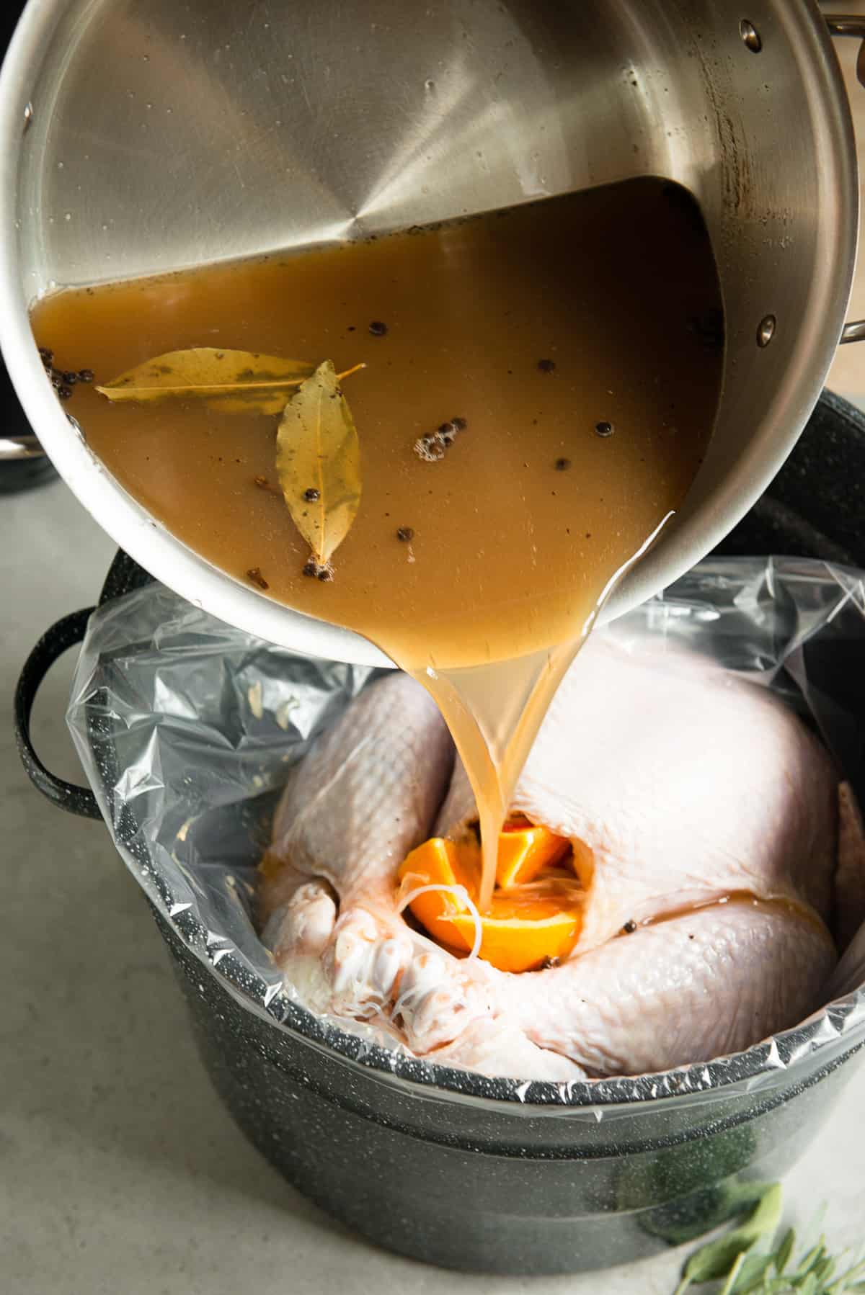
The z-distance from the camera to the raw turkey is 83.5cm.
